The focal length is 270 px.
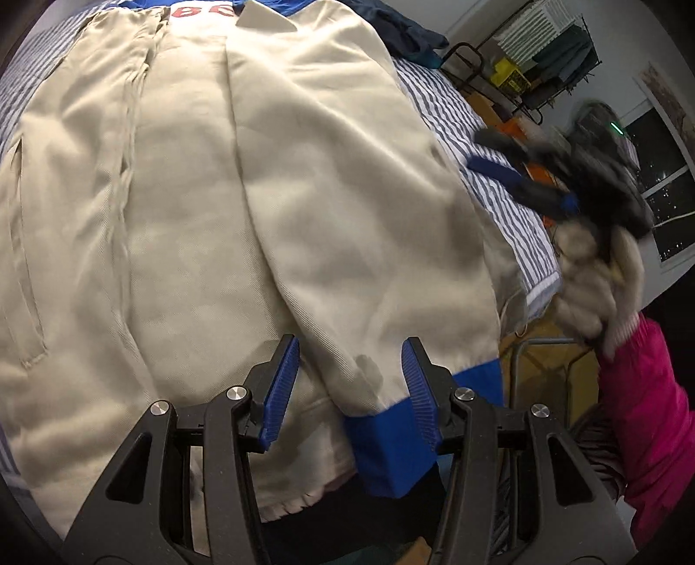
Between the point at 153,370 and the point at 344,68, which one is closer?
the point at 153,370

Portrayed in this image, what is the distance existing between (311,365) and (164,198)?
115 millimetres

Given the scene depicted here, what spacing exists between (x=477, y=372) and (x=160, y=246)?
20.5 centimetres

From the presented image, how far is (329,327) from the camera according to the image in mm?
125

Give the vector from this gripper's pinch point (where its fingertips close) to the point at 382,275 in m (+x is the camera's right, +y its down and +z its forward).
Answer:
(0.019, -0.036, 0.024)

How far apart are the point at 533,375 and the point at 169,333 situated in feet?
3.28

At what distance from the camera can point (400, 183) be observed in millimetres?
166

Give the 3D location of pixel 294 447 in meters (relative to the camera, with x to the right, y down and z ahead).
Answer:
(-0.027, 0.083, 0.110)

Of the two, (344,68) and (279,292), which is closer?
(279,292)

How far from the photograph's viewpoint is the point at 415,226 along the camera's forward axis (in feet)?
0.56

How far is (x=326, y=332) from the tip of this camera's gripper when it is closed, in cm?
1.6

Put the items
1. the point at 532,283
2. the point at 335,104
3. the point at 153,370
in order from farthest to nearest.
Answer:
1. the point at 532,283
2. the point at 335,104
3. the point at 153,370

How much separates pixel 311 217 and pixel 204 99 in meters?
0.12

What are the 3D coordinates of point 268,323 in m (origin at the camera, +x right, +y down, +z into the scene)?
(-0.038, 0.022, 0.122)

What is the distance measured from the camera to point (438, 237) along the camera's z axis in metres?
0.18

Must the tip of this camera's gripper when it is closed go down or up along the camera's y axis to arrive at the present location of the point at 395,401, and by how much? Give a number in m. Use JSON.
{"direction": "down", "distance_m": 0.029}

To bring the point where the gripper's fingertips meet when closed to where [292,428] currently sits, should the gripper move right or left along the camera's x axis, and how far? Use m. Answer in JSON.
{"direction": "left", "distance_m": 0.027}

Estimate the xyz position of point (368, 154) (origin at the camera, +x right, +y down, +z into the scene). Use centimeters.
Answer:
(1.2, -7.8, 16.0)

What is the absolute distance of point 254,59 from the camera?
15.0cm

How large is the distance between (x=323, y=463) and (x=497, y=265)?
20.6 cm

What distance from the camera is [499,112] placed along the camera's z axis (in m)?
1.43

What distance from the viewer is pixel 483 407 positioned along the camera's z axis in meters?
0.07

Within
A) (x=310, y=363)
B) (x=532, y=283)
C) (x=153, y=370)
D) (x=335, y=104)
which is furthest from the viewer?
(x=532, y=283)

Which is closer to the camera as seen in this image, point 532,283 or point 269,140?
point 269,140

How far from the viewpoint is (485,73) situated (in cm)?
138.8

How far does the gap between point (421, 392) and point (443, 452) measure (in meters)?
0.03

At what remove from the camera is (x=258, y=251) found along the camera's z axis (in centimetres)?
13.1
